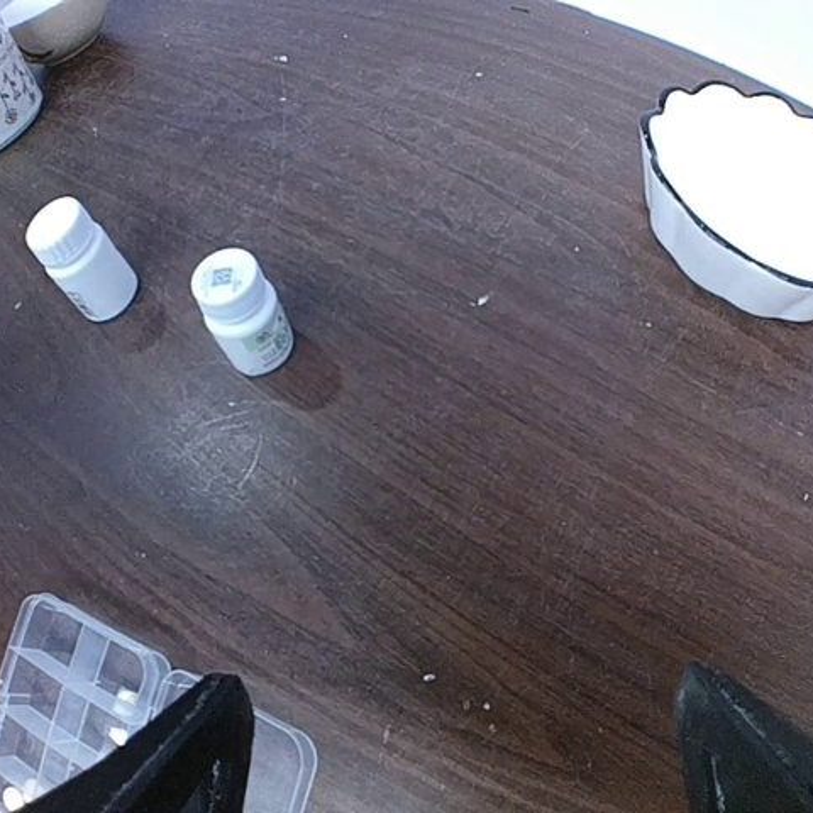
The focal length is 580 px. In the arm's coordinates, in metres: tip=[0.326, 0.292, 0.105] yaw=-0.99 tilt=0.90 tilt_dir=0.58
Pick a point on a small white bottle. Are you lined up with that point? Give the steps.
Small white bottle: pixel (239, 305)
Spot straight below the gripper: (465, 697)
Error right in the picture ≈ -0.076 m
Error up in the picture ≈ 0.125 m
Picture right, in the arm's axes = (cos(yaw), sin(yaw)) = (cos(-0.99), sin(-0.99)) = (0.549, -0.836)
Picture up, in the arm's axes = (-sin(yaw), cos(yaw)) = (0.836, 0.549)
Move = error right * picture right + error up * picture up = -0.076 * (0.549, -0.836) + 0.125 * (0.836, 0.549) = (0.063, 0.132) m
Target = tip + move = (0.326, 0.292) + (0.063, 0.132) = (0.389, 0.424) m
Distance to move = sqrt(0.063^2 + 0.132^2) = 0.146 m
Lined up (within 0.02 m)? 0.146 >= 0.02, so no
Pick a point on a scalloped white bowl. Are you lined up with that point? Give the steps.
Scalloped white bowl: pixel (768, 212)
Spot straight below the gripper: (465, 697)
Error right in the picture ≈ 0.161 m
Error up in the picture ≈ 0.208 m
Picture right, in the arm's axes = (cos(yaw), sin(yaw)) = (cos(-0.99), sin(-0.99)) = (0.549, -0.836)
Picture up, in the arm's axes = (-sin(yaw), cos(yaw)) = (0.836, 0.549)
Move = error right * picture right + error up * picture up = 0.161 * (0.549, -0.836) + 0.208 * (0.836, 0.549) = (0.262, -0.020) m
Target = tip + move = (0.326, 0.292) + (0.262, -0.020) = (0.588, 0.272) m
Distance to move = sqrt(0.262^2 + (-0.020)^2) = 0.263 m
Lined up (within 0.02 m)? 0.263 >= 0.02, so no
